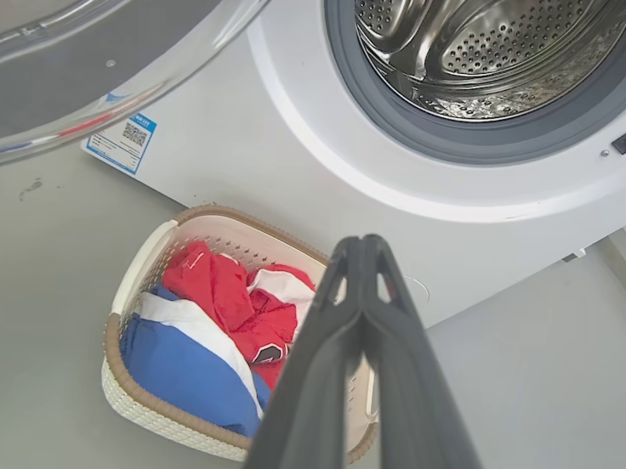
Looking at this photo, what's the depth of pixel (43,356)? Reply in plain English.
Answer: Measured from the camera, pixel (43,356) is 0.488m away.
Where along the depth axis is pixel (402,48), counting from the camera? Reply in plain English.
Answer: Pixel (402,48) sits 0.782m from the camera.
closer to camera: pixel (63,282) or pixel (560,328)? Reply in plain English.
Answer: In this photo, of pixel (63,282) and pixel (560,328), the one closer to the camera is pixel (63,282).
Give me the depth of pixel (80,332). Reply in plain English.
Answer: From the look of it, pixel (80,332) is 0.515m from the camera.
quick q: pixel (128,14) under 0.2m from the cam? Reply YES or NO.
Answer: NO
